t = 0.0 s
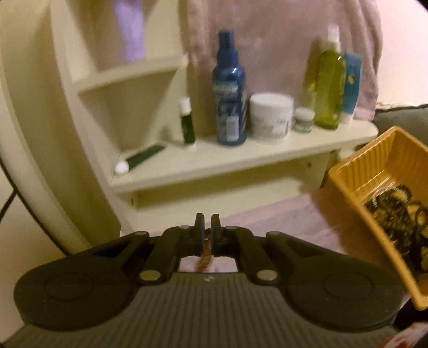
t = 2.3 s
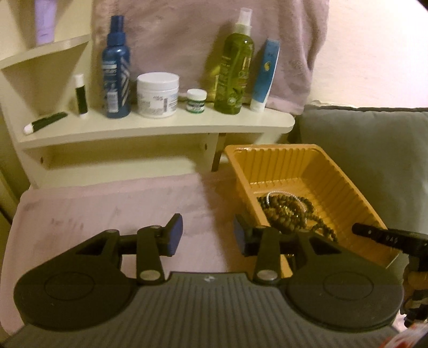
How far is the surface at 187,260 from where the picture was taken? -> 22.0 centimetres
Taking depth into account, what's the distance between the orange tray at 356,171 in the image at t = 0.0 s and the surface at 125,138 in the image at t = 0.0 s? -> 37.9 centimetres
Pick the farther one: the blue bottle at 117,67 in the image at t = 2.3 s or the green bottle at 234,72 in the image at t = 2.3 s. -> the green bottle
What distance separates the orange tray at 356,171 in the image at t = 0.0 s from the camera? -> 27.3 centimetres
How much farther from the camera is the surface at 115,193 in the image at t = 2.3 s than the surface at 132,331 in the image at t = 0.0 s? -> 24.4 centimetres
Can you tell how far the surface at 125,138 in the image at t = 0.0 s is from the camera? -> 28.5 centimetres
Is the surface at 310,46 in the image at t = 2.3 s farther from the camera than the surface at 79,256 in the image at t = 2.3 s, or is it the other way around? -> the surface at 310,46 in the image at t = 2.3 s
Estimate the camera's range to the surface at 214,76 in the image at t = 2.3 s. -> 31.7 centimetres
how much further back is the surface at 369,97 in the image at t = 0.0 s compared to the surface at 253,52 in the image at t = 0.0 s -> 8.0 centimetres
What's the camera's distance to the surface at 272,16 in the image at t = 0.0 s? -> 21.3 centimetres
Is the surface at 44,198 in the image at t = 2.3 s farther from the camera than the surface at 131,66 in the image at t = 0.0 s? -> yes
